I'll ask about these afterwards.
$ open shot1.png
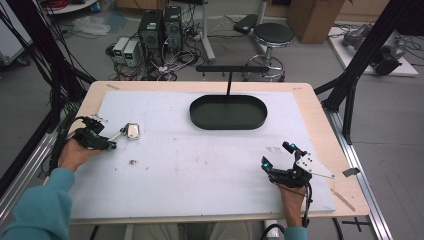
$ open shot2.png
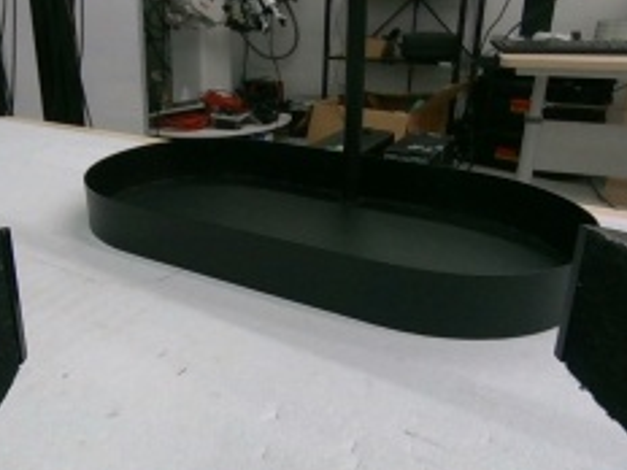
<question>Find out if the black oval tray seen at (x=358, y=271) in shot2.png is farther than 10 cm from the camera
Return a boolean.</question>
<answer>true</answer>
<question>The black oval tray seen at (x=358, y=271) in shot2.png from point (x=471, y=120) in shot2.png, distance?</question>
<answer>~251 cm</answer>
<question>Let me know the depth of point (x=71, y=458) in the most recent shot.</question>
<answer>~17 cm</answer>
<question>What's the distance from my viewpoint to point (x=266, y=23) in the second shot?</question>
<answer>~288 cm</answer>
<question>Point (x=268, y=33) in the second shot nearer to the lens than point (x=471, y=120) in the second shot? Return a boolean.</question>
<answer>false</answer>
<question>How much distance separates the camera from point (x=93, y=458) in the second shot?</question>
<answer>~17 cm</answer>
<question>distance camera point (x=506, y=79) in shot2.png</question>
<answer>~250 cm</answer>
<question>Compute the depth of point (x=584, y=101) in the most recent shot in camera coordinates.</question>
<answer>~233 cm</answer>
